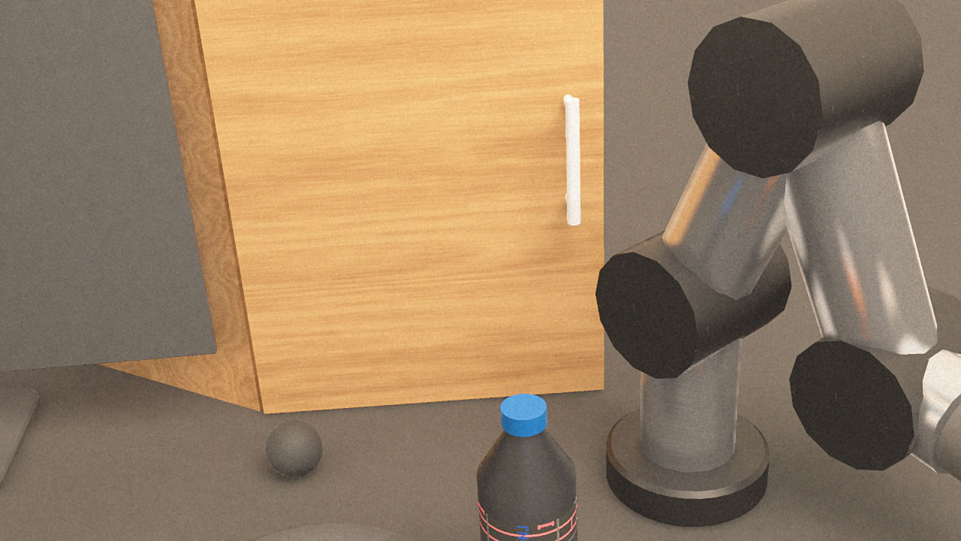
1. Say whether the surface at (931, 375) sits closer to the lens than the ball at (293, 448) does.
yes
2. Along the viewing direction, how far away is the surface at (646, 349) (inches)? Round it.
34 inches
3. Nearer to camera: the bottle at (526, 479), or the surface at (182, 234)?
the bottle at (526, 479)
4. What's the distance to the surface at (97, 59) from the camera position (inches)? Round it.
35 inches
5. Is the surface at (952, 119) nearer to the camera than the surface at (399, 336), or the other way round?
the surface at (399, 336)
